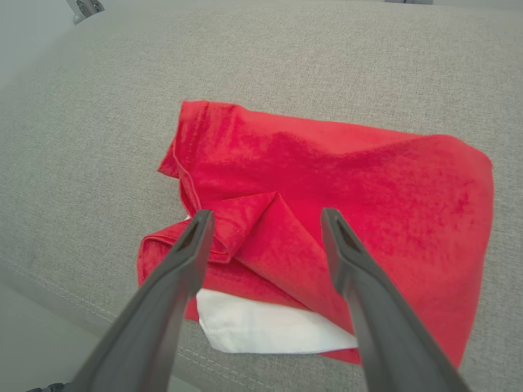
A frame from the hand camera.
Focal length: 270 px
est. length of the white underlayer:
99 millimeters
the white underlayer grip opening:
31 millimeters
